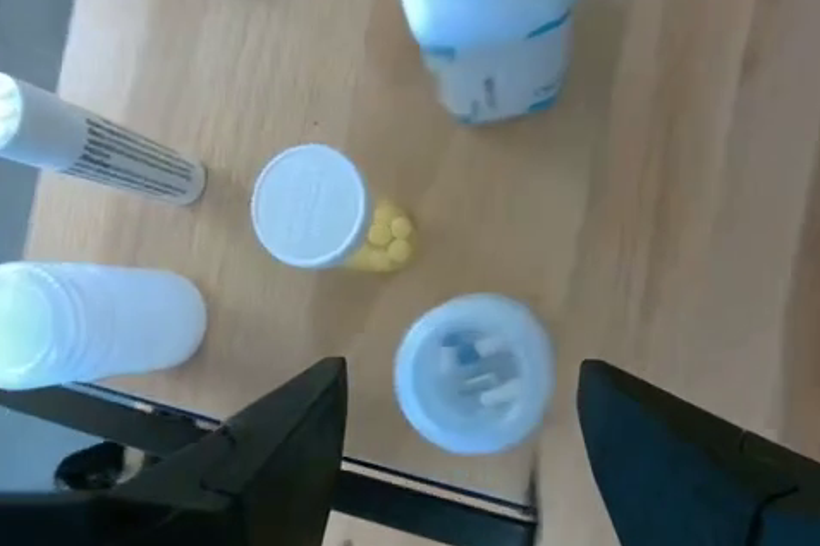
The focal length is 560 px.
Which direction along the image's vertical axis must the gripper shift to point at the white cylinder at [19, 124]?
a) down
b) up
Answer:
b
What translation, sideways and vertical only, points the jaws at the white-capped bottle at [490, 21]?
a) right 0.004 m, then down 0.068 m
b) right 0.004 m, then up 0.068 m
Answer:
b
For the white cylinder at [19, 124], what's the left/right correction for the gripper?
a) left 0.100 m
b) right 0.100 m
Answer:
a
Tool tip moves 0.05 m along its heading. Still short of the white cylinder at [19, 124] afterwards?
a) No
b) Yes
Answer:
a
